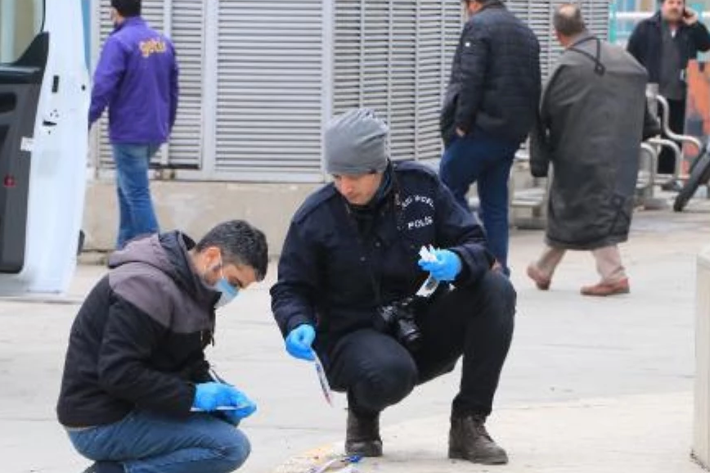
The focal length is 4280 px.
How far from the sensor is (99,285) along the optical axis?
13484mm

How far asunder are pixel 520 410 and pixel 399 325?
2638 millimetres

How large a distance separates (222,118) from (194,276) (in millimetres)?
15340

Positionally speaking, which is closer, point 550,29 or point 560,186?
point 560,186

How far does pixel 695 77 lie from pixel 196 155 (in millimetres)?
14350

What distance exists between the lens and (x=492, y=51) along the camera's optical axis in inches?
981

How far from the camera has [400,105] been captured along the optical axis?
97.9 ft

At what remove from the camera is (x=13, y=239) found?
19.7 metres

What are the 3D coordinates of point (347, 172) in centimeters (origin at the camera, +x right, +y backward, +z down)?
(-3, -1389, -21)

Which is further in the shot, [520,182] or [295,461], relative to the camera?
[520,182]

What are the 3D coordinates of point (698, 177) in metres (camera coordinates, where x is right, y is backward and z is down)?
(2.81, -34.97, -0.48)

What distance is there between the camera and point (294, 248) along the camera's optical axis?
14.2 metres

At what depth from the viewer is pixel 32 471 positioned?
1564cm

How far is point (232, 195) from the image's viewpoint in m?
28.5

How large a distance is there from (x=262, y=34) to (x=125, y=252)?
1510 centimetres

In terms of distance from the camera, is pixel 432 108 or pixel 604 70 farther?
pixel 432 108

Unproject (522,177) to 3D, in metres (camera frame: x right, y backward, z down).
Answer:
(1.33, -33.94, -0.46)

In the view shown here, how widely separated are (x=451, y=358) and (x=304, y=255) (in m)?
0.74

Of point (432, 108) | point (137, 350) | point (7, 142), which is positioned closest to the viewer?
point (137, 350)

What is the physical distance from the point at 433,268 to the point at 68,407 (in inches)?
50.0

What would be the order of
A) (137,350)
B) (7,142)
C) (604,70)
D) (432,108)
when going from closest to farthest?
(137,350) → (7,142) → (604,70) → (432,108)

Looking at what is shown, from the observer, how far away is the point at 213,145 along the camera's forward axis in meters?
28.7

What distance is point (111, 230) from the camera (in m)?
28.6
